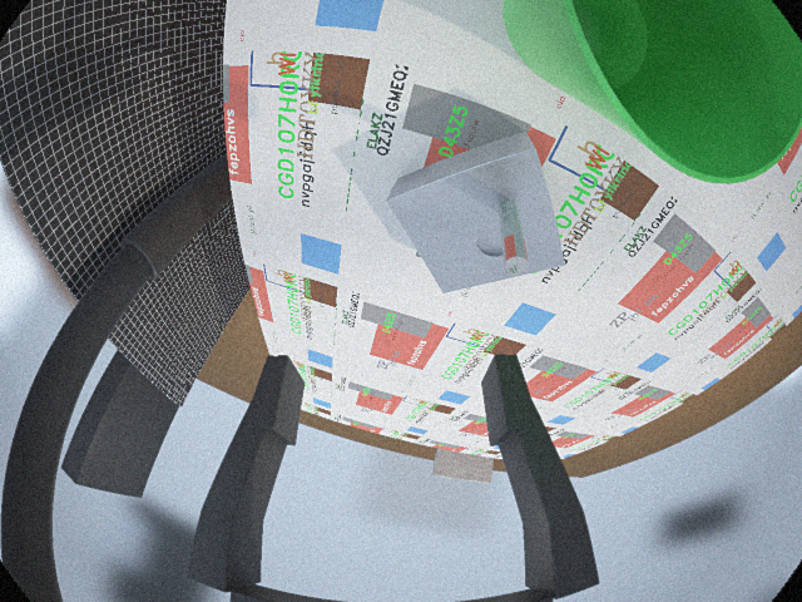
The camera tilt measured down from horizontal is 40°.
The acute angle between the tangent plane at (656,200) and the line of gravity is 90°.
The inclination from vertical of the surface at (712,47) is 1°.
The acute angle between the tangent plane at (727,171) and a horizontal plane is 89°.
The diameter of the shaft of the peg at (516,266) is 1.2 cm.
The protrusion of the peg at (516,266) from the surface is 5.5 cm.
